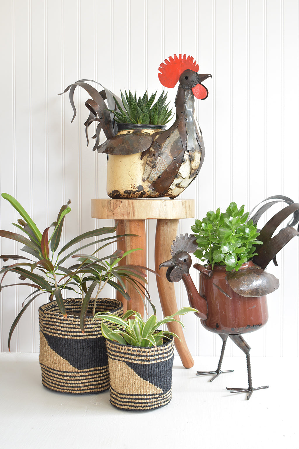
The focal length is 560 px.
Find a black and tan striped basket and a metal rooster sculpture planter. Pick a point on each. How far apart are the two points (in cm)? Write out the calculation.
Black and tan striped basket: at (74, 348), depth ≈ 142.2 cm
Metal rooster sculpture planter: at (156, 144), depth ≈ 145.0 cm
Gap across the image ≈ 56.3 cm
Depth gap = 145.0 - 142.2 = 2.8 cm
Total distance = sqrt(gap across the image^2 + depth gap^2) = sqrt(56.3^2 + 2.8^2) = 56.4 cm
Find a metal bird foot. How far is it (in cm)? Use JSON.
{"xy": [246, 390], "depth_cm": 146.6}
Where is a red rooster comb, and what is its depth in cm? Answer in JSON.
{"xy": [175, 69], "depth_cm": 147.0}
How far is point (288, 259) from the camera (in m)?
1.722
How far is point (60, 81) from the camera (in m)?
1.756
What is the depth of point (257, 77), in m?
1.703
